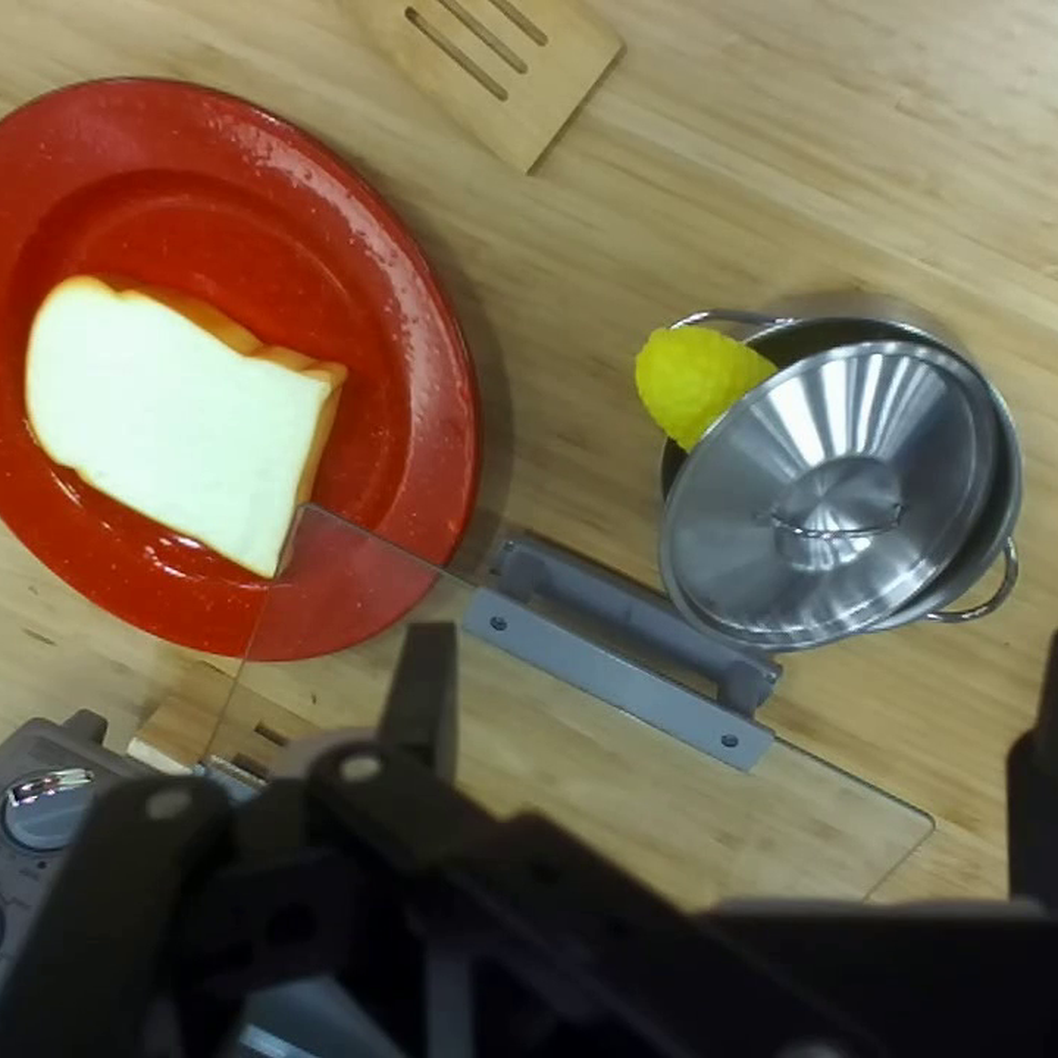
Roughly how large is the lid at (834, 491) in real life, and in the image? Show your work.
True size ≈ 12.3 cm
Edge pixels: (682, 610), (980, 378)
Apparent size = sqrt((980 - 682)^2 + (610 - 378)^2) = 378 px
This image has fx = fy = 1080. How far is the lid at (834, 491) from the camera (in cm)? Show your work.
Distance = focal length * true size / apparent size = 1080 * 12.3 / 378 = 35.1 cm
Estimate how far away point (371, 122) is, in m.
0.41
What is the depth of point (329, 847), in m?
0.11
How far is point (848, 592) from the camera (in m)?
0.38
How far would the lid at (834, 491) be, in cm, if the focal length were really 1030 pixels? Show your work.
Distance = focal length * true size / apparent size = 1030 * 12.3 / 378 = 33.5 cm
